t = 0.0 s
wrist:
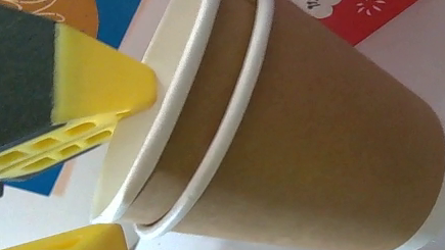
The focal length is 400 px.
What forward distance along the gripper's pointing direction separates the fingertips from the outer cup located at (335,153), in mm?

14 millimetres

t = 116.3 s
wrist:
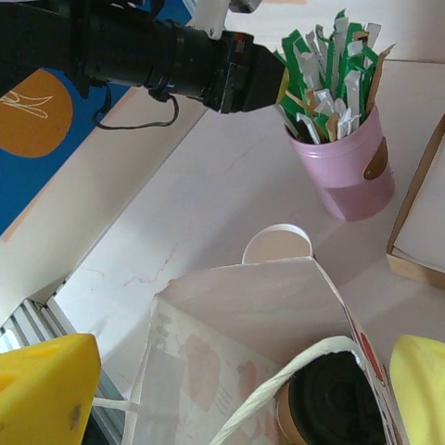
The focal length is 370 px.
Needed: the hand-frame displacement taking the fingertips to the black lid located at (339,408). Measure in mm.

77 millimetres to the right / 190 millimetres down / 123 millimetres forward

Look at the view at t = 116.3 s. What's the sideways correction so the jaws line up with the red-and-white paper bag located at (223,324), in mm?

16 millimetres to the left

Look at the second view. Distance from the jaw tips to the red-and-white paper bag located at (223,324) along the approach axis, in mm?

155 millimetres

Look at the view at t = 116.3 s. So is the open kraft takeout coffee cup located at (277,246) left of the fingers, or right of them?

Right

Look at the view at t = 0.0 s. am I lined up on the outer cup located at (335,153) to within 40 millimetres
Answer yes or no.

Yes

